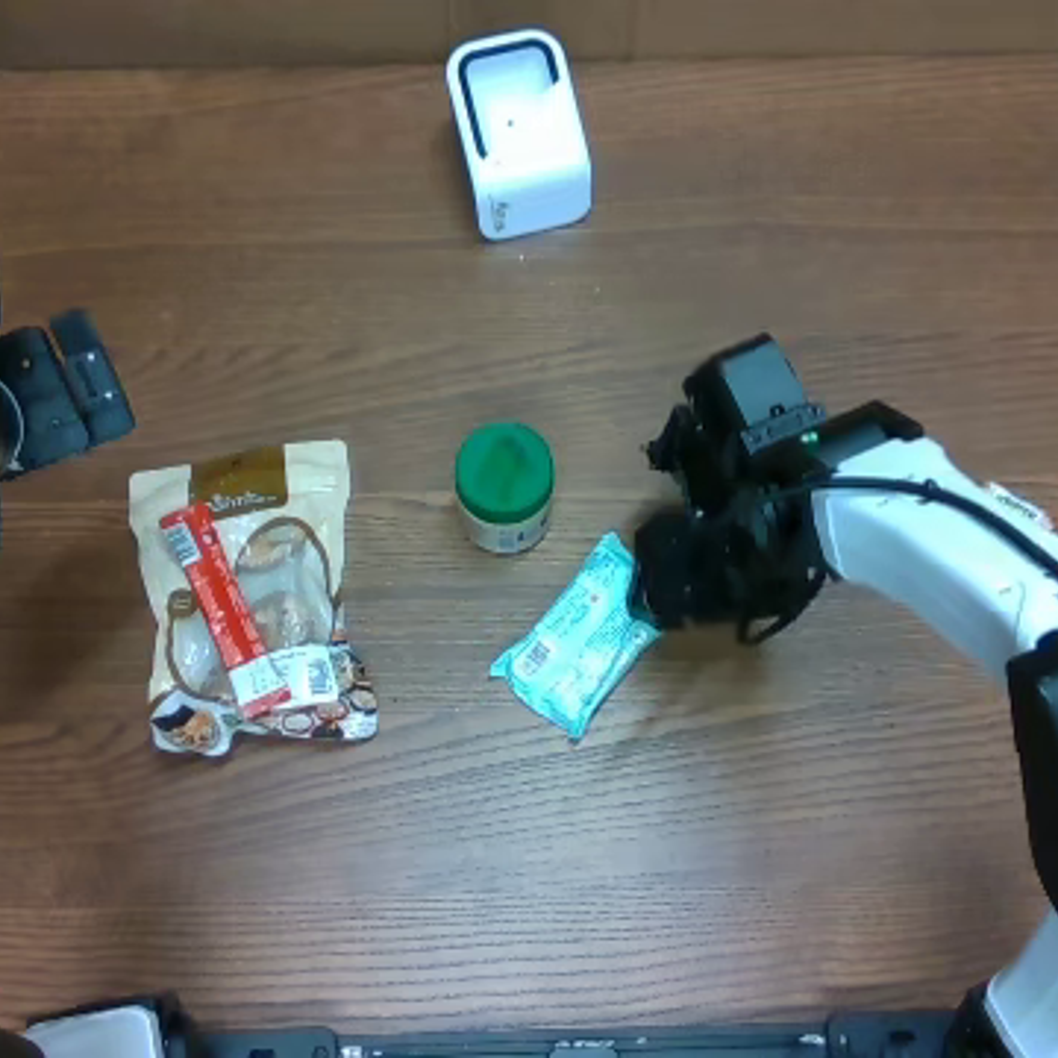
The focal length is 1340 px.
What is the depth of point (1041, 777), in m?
0.49
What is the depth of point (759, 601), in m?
0.83
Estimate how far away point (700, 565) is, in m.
0.81
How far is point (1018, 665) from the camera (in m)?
0.48
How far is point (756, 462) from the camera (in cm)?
69.5
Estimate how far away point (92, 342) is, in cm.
69.6
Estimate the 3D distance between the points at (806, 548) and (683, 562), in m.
0.15
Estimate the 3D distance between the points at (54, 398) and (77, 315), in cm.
5.0
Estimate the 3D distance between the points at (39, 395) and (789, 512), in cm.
37.8
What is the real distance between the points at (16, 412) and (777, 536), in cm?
37.8
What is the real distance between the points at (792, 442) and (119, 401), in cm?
34.5
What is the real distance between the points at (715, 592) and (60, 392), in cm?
39.1
